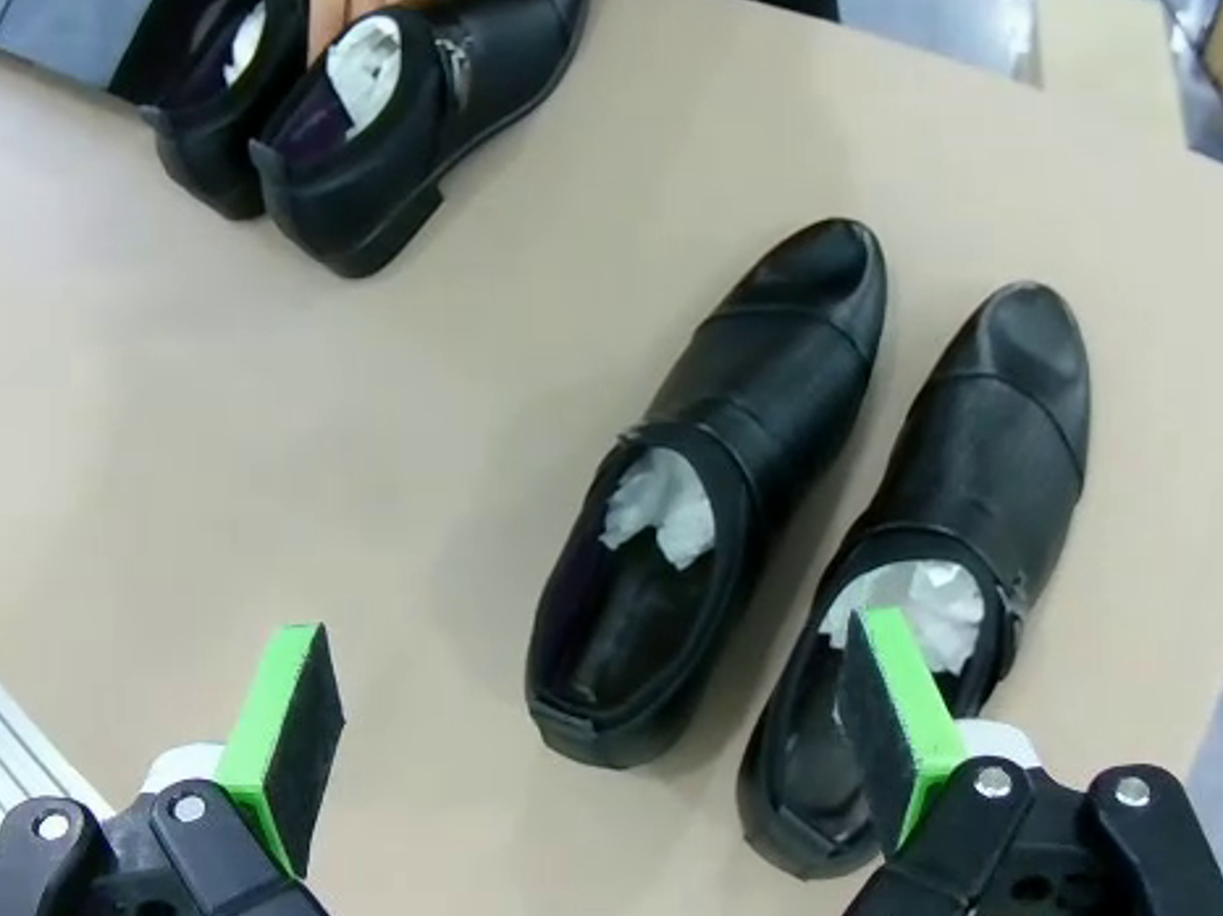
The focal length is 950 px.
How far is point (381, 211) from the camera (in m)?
0.503
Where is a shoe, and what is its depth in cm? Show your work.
Location: (594, 686)
Opposite edges: (620, 439), (780, 528)
Size in the image = √((780 - 620)² + (528 - 439)²) = 183 px
Actual size ≈ 7.1 cm
Depth = focal length · actual size / size in the image = 950 · 7.1 / 183 = 36.9 cm
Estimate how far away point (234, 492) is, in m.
0.505
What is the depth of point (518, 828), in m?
0.397
